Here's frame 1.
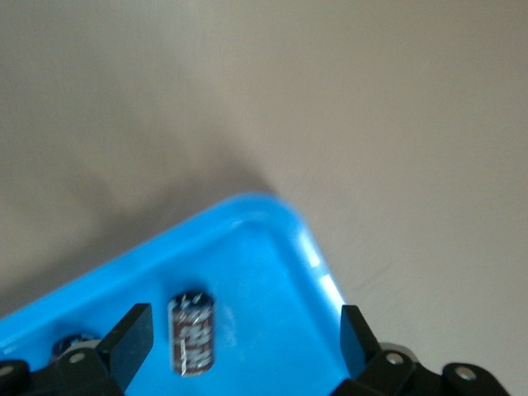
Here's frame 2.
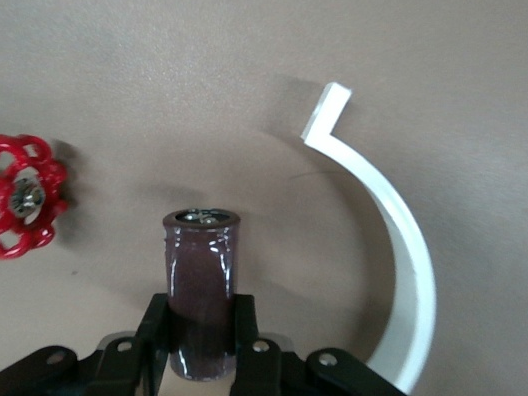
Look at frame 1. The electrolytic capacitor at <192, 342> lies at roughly 19cm from the camera.
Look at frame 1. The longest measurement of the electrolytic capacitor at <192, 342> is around 5cm.
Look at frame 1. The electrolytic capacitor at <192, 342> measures 3cm across.
